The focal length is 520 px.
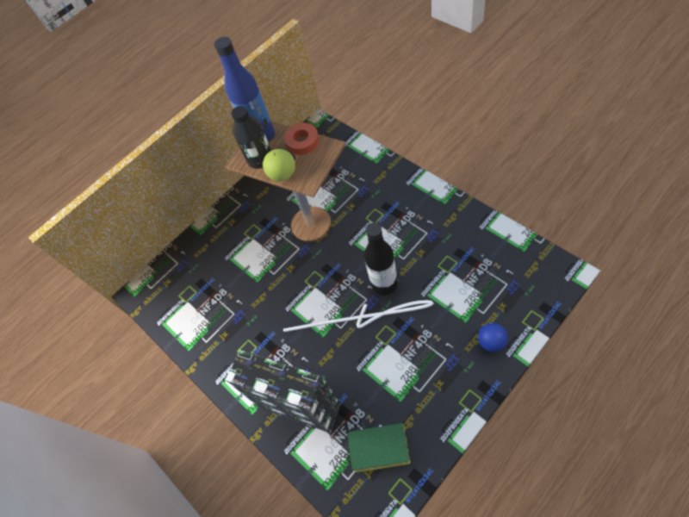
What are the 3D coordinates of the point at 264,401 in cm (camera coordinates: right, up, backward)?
(-14.8, -26.7, -97.3)

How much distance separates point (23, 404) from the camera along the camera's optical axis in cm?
199.6

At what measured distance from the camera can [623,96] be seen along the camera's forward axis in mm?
2273

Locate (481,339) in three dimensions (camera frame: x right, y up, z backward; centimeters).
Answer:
(27.4, -16.2, -104.1)

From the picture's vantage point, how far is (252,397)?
0.98m

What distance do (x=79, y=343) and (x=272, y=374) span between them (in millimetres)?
1516

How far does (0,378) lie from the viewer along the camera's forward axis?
2.07 m

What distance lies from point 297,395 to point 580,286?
646 mm

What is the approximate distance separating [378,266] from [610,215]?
4.466ft

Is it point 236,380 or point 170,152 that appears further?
point 170,152

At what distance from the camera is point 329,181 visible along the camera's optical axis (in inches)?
53.02

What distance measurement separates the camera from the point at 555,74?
239.5 centimetres

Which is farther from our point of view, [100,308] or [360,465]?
[100,308]

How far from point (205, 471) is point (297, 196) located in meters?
1.11

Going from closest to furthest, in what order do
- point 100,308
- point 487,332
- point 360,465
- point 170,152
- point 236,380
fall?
point 236,380
point 360,465
point 487,332
point 170,152
point 100,308

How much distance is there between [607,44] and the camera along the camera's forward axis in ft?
7.99

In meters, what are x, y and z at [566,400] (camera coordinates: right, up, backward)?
(0.724, -0.463, -1.706)

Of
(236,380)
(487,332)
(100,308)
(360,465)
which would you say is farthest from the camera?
(100,308)

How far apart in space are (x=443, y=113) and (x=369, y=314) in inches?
59.96

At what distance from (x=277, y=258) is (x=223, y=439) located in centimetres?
87.9

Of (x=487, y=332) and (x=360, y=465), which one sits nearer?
(x=360, y=465)

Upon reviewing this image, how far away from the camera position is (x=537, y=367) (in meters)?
1.77

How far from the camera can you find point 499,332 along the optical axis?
1029 mm
